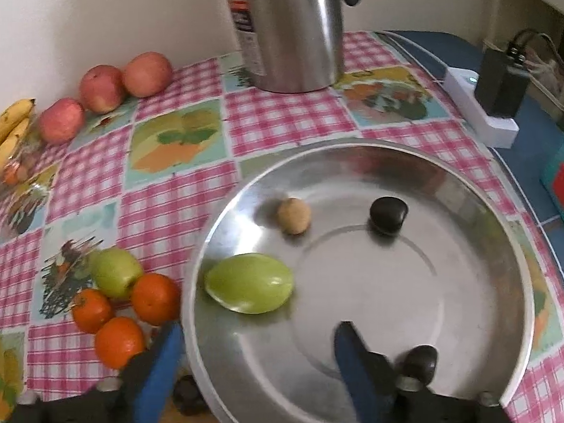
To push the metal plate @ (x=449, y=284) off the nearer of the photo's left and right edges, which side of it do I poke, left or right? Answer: left
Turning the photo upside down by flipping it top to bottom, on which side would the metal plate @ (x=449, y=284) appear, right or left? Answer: right
